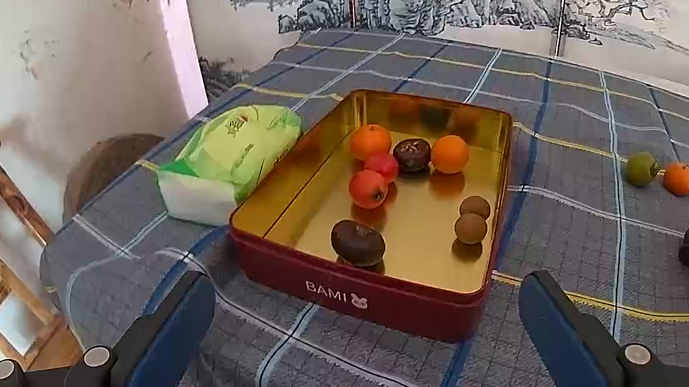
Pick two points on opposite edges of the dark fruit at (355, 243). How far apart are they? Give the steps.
Real span ≈ 3.9 cm
Opposite edges: (332, 233), (383, 256)
Span in the image = √((383 − 332)² + (256 − 233)²) = 56 px
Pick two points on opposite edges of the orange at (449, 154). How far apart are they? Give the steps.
Real span ≈ 3.6 cm
Opposite edges: (449, 135), (449, 173)
Span in the image = 173 − 135 = 38 px
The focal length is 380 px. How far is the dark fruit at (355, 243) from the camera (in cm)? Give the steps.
Depth = focal length × real span ÷ span in the image = 380 × 3.9 ÷ 56 = 26.5 cm
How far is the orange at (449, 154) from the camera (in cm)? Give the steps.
Depth = focal length × real span ÷ span in the image = 380 × 3.6 ÷ 38 = 36.0 cm
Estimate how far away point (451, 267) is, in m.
0.277
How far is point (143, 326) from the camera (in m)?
0.074
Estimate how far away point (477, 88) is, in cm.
54.0
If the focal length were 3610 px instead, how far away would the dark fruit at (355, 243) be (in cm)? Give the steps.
Depth = focal length × real span ÷ span in the image = 3610 × 3.9 ÷ 56 = 251.4 cm
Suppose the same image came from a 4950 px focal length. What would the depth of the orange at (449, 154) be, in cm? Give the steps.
Depth = focal length × real span ÷ span in the image = 4950 × 3.6 ÷ 38 = 468.9 cm
